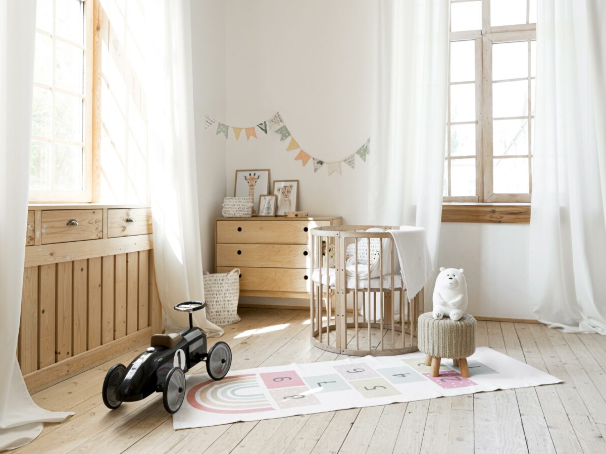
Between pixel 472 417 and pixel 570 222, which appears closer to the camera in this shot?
pixel 472 417

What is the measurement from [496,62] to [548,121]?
61cm

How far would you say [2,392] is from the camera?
6.05ft

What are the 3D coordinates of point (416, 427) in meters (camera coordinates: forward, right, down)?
(1.86, 0.39, 0.69)

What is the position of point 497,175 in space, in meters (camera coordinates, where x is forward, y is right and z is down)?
(3.74, 1.35, -0.36)

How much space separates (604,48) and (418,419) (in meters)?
2.62

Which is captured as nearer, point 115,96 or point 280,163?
point 115,96

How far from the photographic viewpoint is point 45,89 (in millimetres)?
2653

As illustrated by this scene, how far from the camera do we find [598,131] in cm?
324

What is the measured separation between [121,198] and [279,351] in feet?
3.95

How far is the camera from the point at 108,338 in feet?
8.82

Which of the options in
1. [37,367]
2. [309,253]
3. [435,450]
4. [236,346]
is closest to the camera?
[435,450]

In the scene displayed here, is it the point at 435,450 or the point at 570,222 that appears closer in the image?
the point at 435,450

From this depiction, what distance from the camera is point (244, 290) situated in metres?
3.81

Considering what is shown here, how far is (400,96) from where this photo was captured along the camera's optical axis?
361 centimetres

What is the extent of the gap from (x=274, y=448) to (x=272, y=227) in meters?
2.15

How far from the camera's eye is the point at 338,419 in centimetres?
193

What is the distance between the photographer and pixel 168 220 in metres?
3.06

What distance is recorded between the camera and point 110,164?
298 cm

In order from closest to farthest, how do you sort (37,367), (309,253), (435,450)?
(435,450)
(37,367)
(309,253)

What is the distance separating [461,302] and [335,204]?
5.75 ft

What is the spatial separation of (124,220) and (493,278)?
240cm

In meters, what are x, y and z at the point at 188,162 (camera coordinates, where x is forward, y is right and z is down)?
(3.19, -0.68, -0.38)
